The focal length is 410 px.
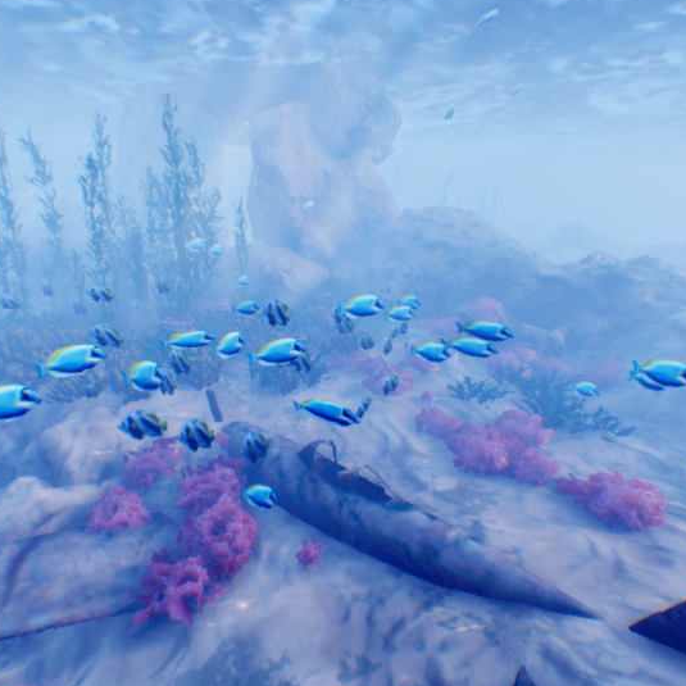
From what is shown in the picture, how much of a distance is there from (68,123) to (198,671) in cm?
5690

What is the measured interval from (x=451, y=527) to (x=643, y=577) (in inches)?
91.0

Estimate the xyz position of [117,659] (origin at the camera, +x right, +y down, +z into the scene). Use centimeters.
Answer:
(-297, 414, 544)

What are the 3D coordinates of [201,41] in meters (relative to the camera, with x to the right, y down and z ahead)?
(-6.74, -14.42, 18.91)

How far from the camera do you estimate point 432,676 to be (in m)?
4.36

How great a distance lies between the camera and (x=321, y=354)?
46.9 feet

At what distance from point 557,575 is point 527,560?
18.5 inches

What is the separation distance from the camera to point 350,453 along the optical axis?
10.1 m

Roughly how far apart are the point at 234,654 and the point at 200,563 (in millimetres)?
1578

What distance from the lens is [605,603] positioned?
4928 millimetres

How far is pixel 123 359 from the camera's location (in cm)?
1242

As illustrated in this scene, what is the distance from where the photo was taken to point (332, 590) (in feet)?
19.4

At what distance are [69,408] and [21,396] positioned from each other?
7.36 meters

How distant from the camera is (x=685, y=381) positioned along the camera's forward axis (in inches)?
195

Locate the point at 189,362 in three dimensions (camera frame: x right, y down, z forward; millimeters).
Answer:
(-3100, 371, 8177)

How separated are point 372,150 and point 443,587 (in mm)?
24381

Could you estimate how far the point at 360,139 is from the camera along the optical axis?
23548mm

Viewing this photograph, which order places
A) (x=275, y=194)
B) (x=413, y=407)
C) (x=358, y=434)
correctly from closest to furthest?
(x=358, y=434) < (x=413, y=407) < (x=275, y=194)

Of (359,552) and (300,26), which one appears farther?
(300,26)

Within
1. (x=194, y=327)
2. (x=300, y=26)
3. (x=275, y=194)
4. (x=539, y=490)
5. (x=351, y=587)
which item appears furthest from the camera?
(x=275, y=194)

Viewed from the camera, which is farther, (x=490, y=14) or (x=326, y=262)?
(x=326, y=262)

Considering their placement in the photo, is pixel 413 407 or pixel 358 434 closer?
pixel 358 434

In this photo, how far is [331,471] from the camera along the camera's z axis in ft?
28.0
